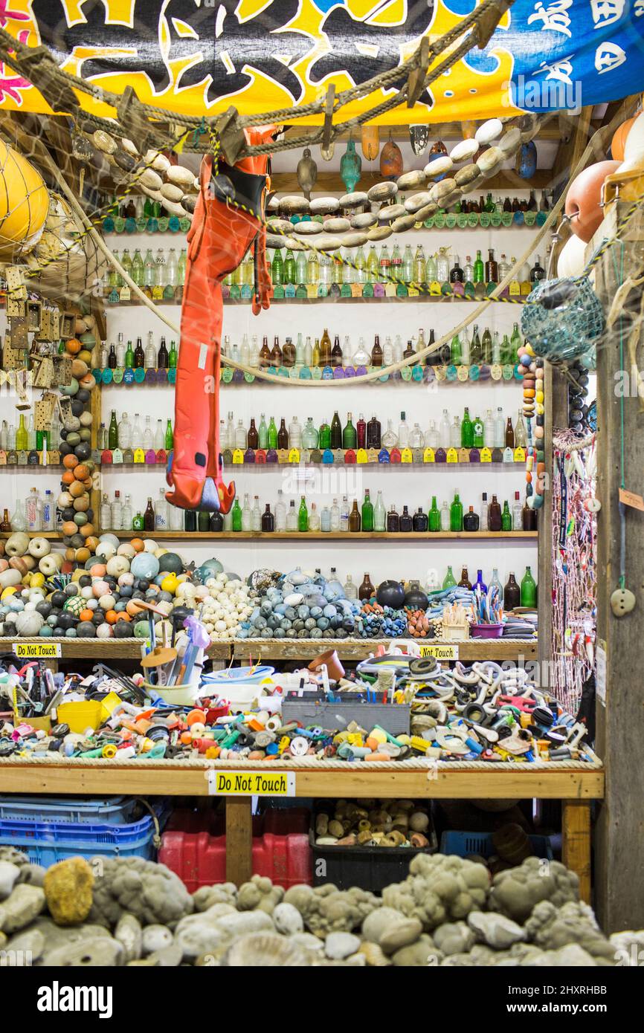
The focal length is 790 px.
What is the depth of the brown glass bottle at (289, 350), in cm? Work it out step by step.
Endpoints: (289, 337), (288, 367)
Physical size ≈ 18.6 cm
Apparent size = √((289 - 288)² + (367 - 337)²) = 30 px
Distance from the camera = focal length × physical size / apparent size = 790 × 18.6 / 30 = 489.8 cm
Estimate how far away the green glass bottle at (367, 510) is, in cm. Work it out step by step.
Endpoints: (367, 489), (367, 532)
Physical size ≈ 26.7 cm
Apparent size = 532 - 489 = 43 px
Distance from the camera = focal length × physical size / apparent size = 790 × 26.7 / 43 = 490.5 cm
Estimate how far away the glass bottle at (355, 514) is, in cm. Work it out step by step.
Endpoints: (354, 500), (354, 532)
Physical size ≈ 20.4 cm
Apparent size = 532 - 500 = 32 px
Distance from the camera = focal length × physical size / apparent size = 790 × 20.4 / 32 = 503.6 cm
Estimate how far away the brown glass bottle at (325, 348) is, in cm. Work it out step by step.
Endpoints: (325, 328), (325, 366)
Physical size ≈ 23.6 cm
Apparent size = 366 - 328 = 38 px
Distance from the camera = focal length × physical size / apparent size = 790 × 23.6 / 38 = 490.6 cm
